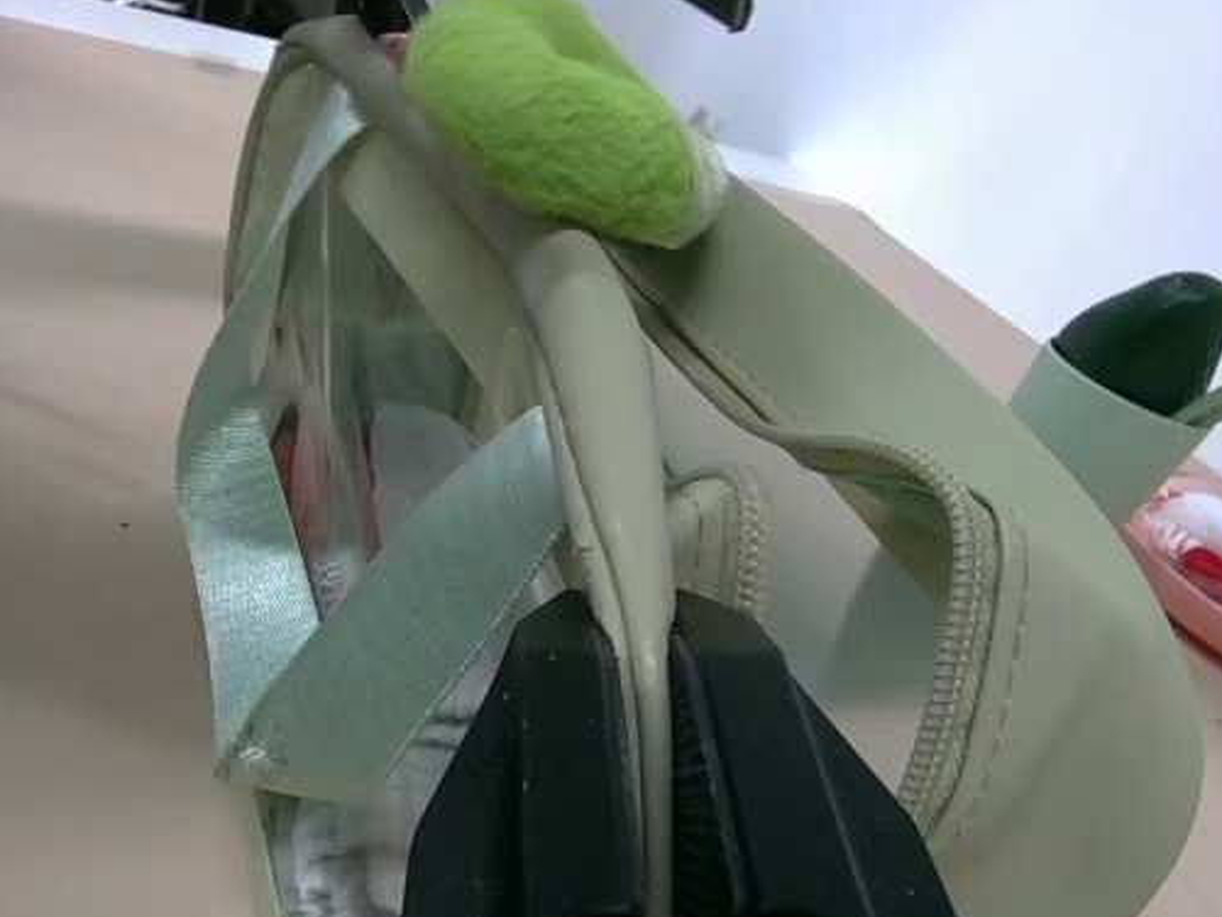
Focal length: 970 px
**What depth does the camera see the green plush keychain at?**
12.0 centimetres

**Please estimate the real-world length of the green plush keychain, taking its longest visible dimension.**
4.7 centimetres

